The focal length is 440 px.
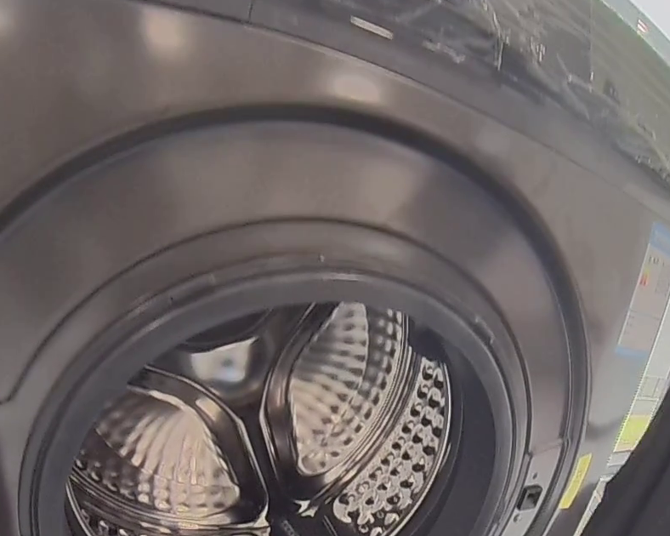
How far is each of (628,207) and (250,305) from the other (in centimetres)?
26.3

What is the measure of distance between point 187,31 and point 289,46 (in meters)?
0.04

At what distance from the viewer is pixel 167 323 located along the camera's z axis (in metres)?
0.19

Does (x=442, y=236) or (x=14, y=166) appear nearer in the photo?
(x=14, y=166)

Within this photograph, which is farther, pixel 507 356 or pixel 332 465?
pixel 332 465

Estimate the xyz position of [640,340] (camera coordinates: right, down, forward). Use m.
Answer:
(0.254, 0.050, 0.314)

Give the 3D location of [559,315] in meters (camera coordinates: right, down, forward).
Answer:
(0.151, 0.027, 0.276)

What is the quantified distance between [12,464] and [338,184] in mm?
203

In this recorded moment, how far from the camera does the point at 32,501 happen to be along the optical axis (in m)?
0.17

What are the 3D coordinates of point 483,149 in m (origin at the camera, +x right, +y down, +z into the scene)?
(0.075, -0.064, 0.225)

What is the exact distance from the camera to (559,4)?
0.758 ft

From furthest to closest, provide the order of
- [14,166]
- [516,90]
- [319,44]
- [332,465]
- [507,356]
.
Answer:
[332,465], [507,356], [516,90], [319,44], [14,166]

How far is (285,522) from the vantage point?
52.7 cm

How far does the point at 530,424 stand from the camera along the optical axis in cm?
29.3

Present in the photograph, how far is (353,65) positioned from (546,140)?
12.0cm

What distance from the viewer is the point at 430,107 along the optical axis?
0.21 meters

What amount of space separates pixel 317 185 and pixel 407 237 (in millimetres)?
56

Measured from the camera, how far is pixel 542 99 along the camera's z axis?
0.23 meters

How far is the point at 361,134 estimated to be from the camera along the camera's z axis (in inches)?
8.19

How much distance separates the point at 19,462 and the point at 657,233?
437 millimetres

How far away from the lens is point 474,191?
0.23 meters

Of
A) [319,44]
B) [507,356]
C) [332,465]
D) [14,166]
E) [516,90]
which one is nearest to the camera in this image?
[14,166]

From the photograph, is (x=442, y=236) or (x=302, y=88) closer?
(x=302, y=88)
